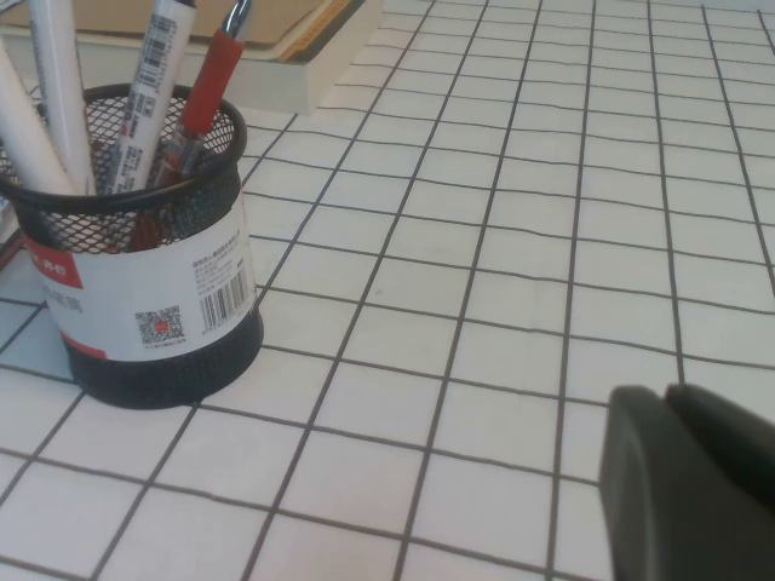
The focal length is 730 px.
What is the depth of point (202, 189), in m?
0.252
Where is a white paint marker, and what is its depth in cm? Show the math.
Location: (167, 35)
Endpoints: (131, 91), (168, 101)
Size in the image = √((168 − 131)² + (101 − 91)²) = 38 px
Physical size ≈ 1.4 cm
Depth = focal length × physical size / size in the image = 730 × 1.4 / 38 = 26.9 cm
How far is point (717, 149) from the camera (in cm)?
46.3
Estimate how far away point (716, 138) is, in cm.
47.3
